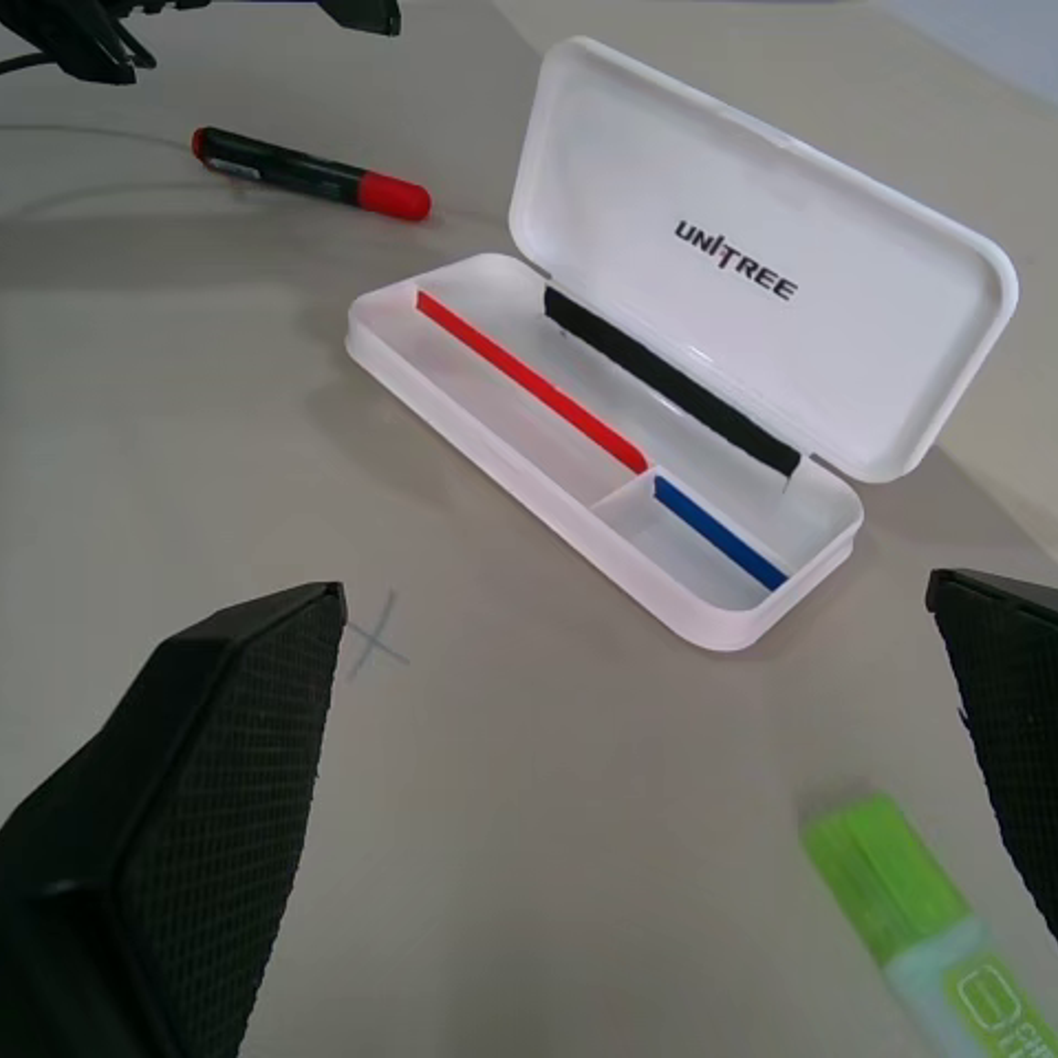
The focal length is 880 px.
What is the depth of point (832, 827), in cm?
21.1
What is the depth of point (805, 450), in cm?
29.5
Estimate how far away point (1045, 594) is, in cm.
8.7
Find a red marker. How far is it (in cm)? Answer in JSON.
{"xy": [309, 175], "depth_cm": 39.9}
